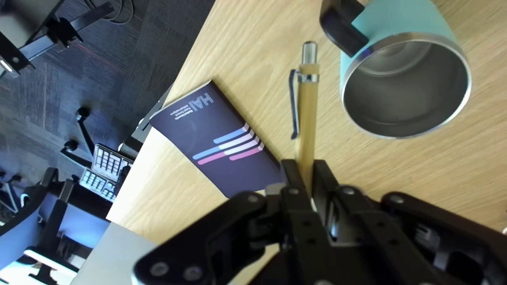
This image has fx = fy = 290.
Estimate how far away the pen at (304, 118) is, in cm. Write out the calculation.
Actual size ≈ 1.2 cm
Edges: (293, 118), (315, 119)
Apparent size = sqrt((315 - 293)^2 + (119 - 118)^2) = 22 px
Depth = focal length * actual size / apparent size = 290 * 1.2 / 22 = 15.8 cm
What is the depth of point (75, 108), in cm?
178.1
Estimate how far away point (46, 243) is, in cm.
133.7
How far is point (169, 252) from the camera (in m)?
0.089
